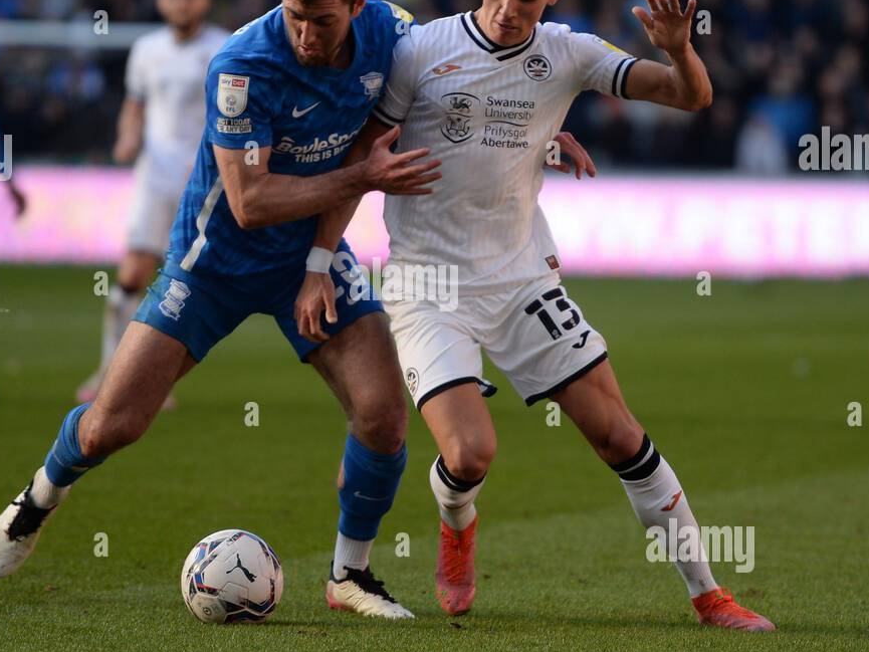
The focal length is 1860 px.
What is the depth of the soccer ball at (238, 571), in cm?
578.5
